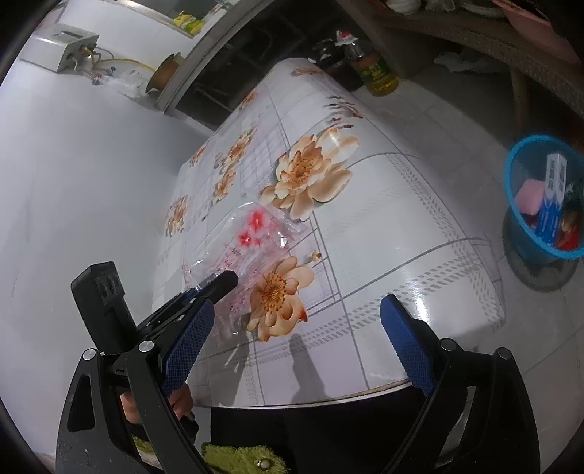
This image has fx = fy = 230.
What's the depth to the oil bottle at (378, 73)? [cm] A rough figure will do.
That's 72 cm.
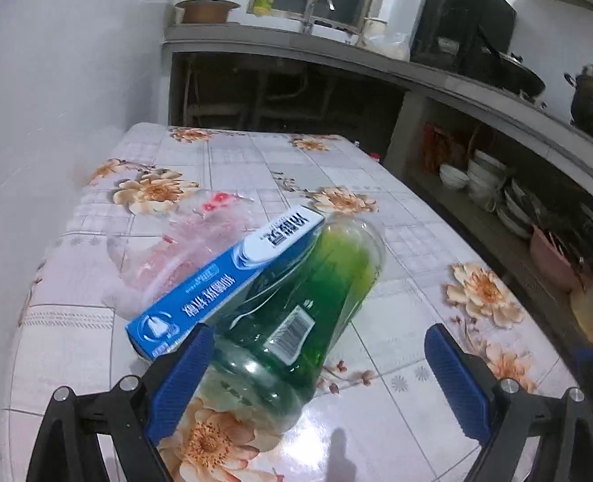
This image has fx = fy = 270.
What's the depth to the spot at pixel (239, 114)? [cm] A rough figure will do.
That's 133 cm.
